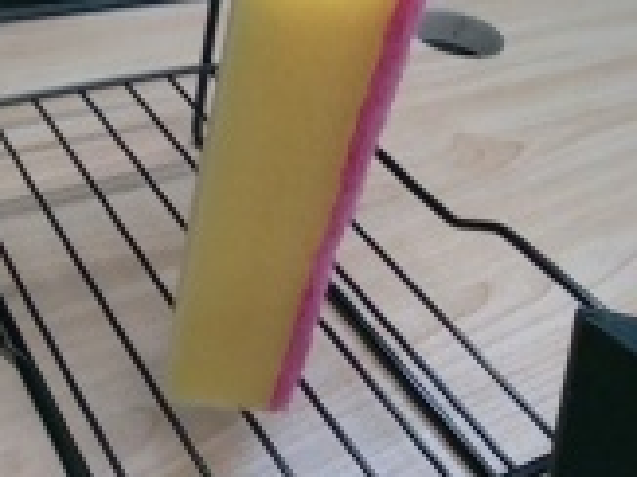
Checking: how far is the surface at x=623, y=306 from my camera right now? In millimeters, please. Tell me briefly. The camera sees the surface at x=623, y=306 at a depth of 324 mm.
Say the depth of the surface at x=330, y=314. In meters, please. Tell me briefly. The distance from the camera to the surface at x=330, y=314 is 0.289 m.
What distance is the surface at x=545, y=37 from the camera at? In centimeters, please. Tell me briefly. The distance between the lens and the surface at x=545, y=37 is 48.1 cm.
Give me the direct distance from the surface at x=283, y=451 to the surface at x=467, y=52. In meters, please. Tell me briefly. The straight-line distance between the surface at x=283, y=451 and the surface at x=467, y=52 is 0.273 m.
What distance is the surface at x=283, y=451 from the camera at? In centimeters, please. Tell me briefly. From the viewpoint of this photo, the surface at x=283, y=451 is 24.3 cm away.
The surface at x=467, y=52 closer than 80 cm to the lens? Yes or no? yes
